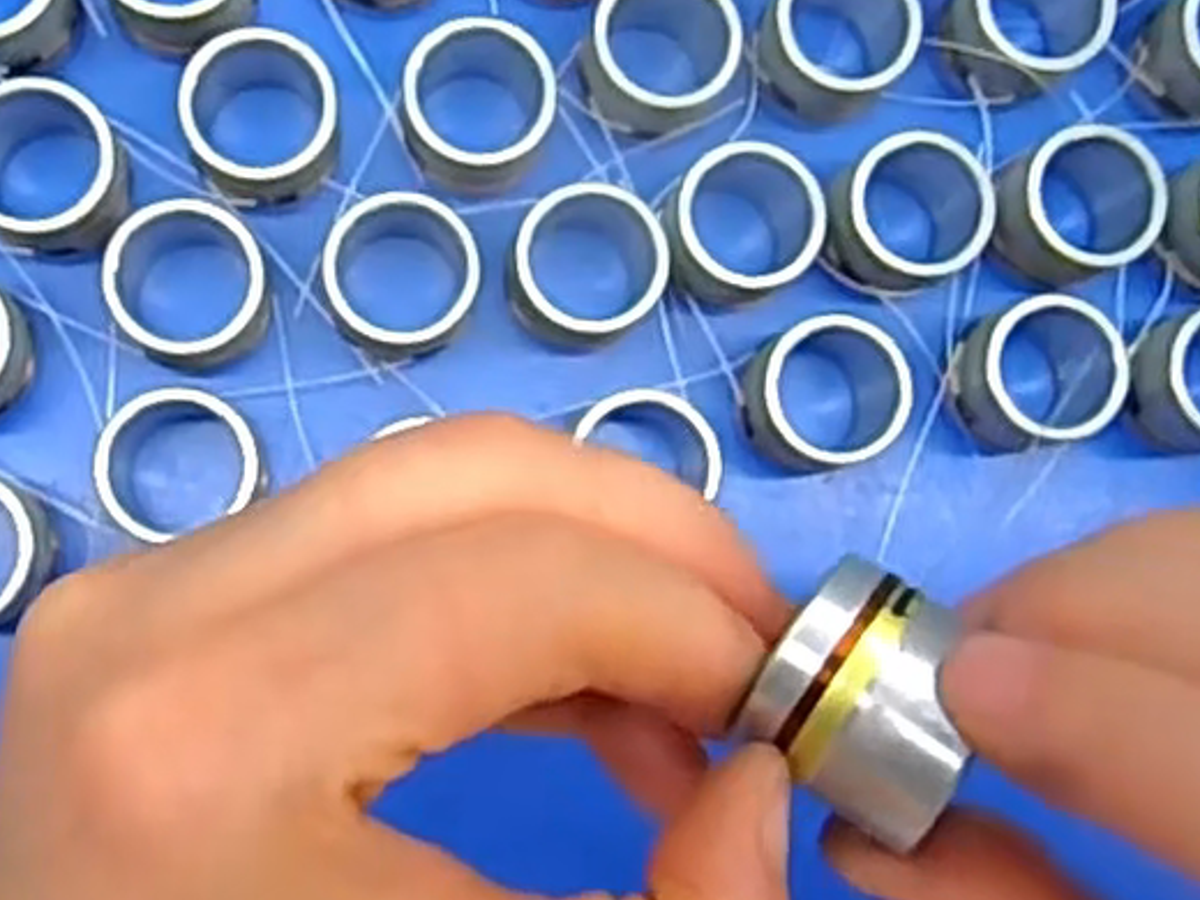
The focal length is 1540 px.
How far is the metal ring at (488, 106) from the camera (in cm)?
25.7
